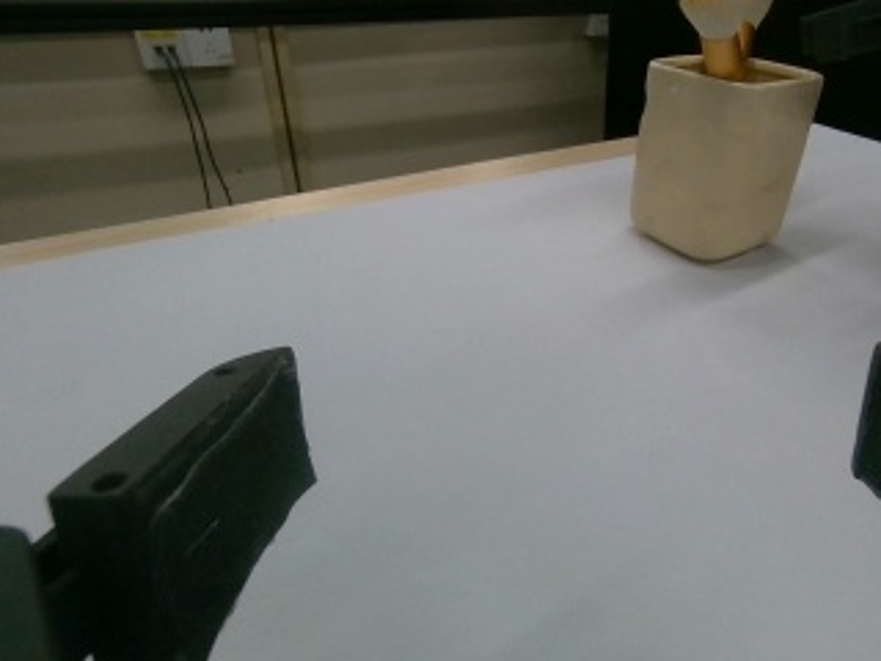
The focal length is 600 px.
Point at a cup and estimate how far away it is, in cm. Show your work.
Location: (722, 152)
Edges: (707, 259), (734, 82)
Apparent size = sqrt((734 - 707)**2 + (259 - 82)**2) = 179 px
True size ~ 10.2 cm
Depth = focal length * true size / apparent size = 600 * 10.2 / 179 = 34.2 cm
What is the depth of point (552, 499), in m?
0.217
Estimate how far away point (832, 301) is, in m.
0.344
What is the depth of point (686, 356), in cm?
29.3
